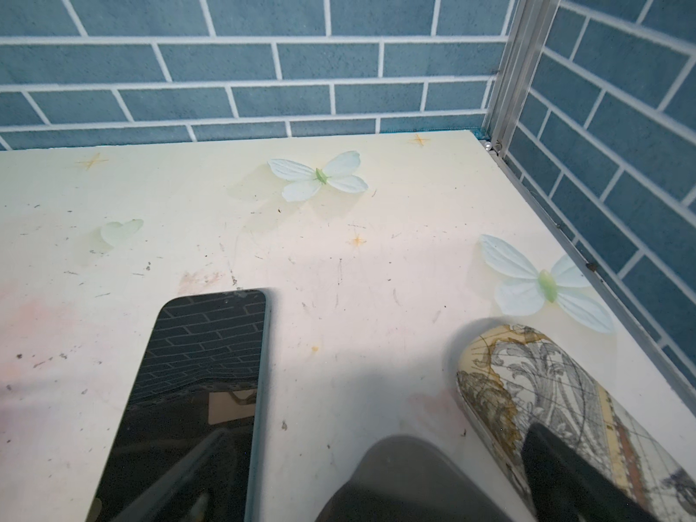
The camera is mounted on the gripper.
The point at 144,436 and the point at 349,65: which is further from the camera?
point at 349,65

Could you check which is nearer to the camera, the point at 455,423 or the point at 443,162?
point at 455,423

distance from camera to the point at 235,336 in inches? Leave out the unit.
7.8

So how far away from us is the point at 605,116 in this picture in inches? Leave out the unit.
10.8

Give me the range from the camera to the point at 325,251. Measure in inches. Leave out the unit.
10.1

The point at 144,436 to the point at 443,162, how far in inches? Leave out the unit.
13.8

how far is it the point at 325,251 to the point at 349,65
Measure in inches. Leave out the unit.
9.8

